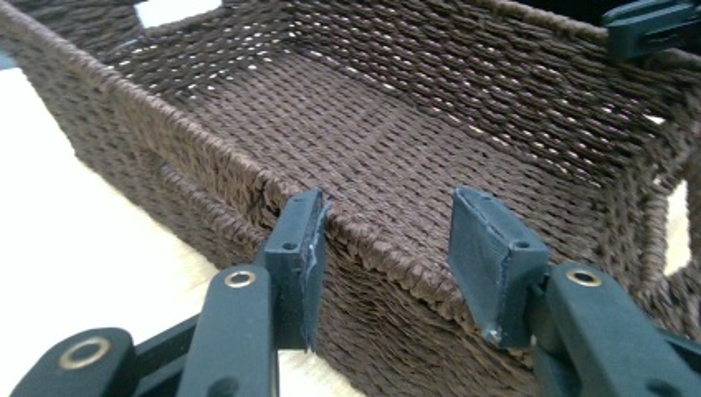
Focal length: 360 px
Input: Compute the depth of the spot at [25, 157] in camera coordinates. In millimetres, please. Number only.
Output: 277
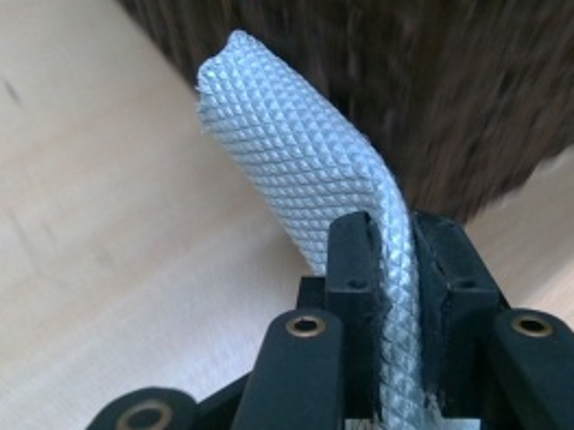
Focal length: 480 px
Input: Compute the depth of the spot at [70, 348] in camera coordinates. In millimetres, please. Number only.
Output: 165
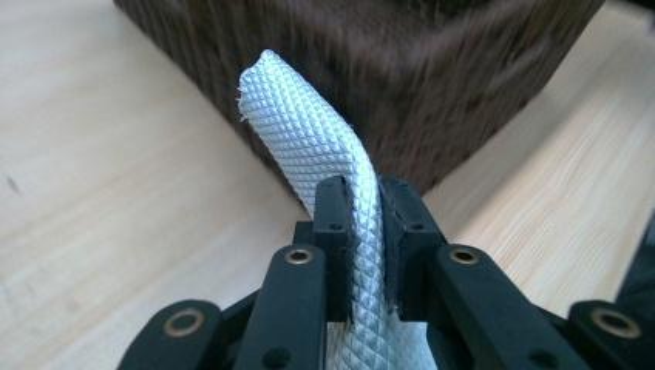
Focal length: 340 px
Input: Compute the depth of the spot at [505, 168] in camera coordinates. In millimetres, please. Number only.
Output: 244
